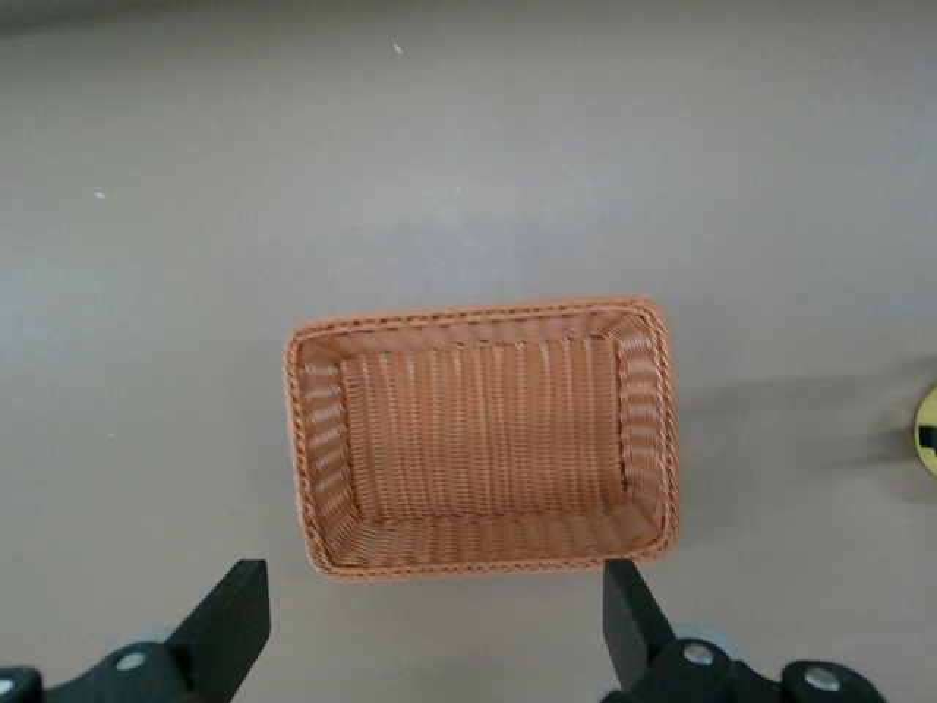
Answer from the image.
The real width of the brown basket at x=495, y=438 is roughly 24.3cm.
